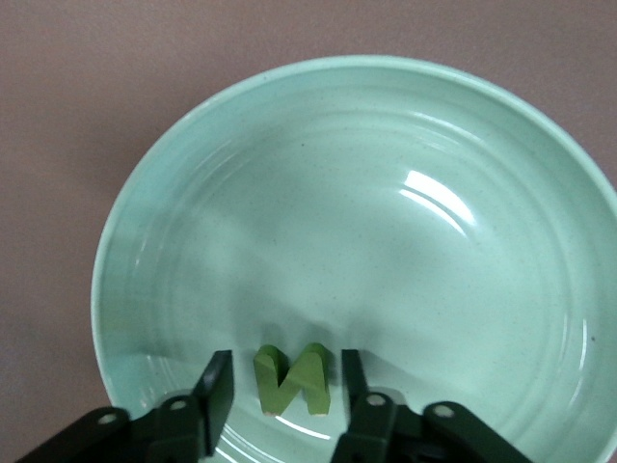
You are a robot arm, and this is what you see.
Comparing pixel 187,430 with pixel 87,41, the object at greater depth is pixel 87,41.
